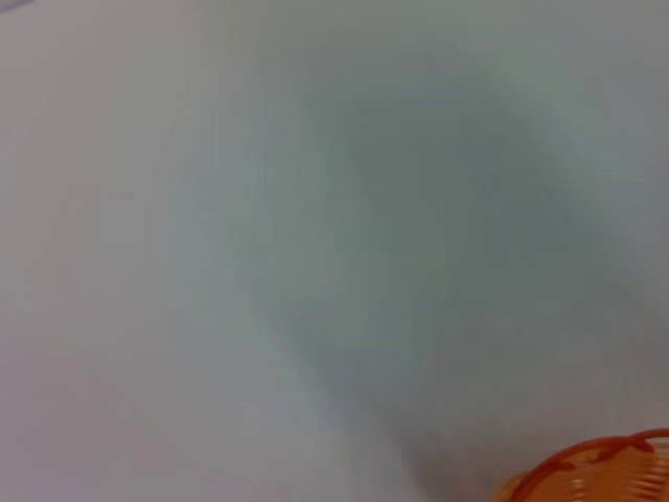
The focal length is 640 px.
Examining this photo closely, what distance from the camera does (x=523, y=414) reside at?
260 mm

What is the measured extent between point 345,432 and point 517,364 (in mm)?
79

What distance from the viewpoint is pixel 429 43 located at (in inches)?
12.85

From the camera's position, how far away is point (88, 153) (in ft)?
0.890

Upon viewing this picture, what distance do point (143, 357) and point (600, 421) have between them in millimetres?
186

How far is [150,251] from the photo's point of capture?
259mm

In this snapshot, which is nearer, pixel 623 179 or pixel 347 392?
pixel 347 392

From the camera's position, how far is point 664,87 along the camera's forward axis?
0.342 metres

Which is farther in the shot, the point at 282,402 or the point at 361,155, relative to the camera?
the point at 361,155

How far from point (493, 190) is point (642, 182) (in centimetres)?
7.8

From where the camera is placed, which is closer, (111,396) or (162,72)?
(111,396)

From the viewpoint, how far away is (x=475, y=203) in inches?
11.61

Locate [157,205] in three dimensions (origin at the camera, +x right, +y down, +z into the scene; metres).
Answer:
(-0.071, -0.020, 0.268)

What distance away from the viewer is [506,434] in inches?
10.09

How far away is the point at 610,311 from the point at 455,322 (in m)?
0.073

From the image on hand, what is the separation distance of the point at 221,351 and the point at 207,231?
5.2 centimetres

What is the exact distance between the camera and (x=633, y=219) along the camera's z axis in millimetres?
306

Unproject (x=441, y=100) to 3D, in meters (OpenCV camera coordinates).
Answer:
(0.056, -0.075, 0.314)

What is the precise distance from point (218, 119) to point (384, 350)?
0.127 metres

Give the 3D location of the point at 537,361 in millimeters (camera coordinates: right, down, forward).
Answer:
(89, 45, 270)

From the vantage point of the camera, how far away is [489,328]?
0.892ft
